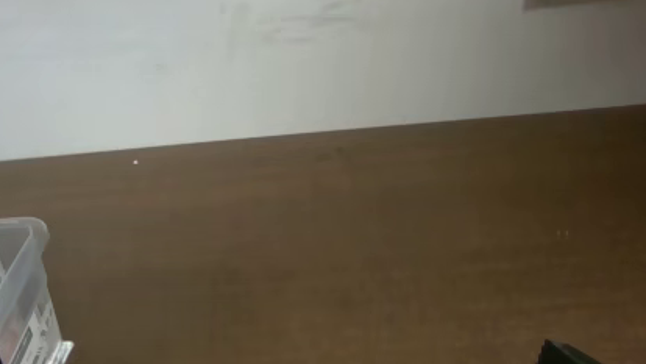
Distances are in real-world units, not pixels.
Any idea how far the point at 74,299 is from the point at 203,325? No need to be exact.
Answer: 11 cm
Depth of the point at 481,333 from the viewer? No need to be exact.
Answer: 34 cm
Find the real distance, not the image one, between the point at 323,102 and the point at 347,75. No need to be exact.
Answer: 4 cm
